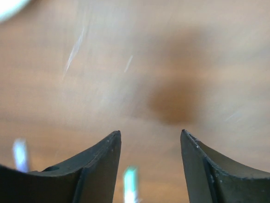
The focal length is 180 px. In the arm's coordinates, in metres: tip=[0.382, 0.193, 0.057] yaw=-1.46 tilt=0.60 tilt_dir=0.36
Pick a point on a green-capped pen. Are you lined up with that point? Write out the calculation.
Green-capped pen: at (131, 193)
Spot straight below the gripper: (157, 117)
Offset right in the image ≈ -0.033 m
Offset up in the image ≈ -0.104 m
Image right, in the arm's axes = (cos(yaw), sin(yaw)) = (cos(-1.46), sin(-1.46)) = (0.111, -0.994)
Image up, in the arm's axes = (-sin(yaw), cos(yaw)) = (0.994, 0.111)
Move = offset right · image right + offset up · image up = -0.033 · (0.111, -0.994) + (-0.104) · (0.994, 0.111) = (-0.107, 0.021) m
New position = tip + move = (0.382, 0.193) + (-0.107, 0.021) = (0.275, 0.214) m
Distance to move = √((-0.107)² + 0.021²) = 0.109 m
Lined up (within 0.02 m)? 0.109 ≥ 0.02, so no
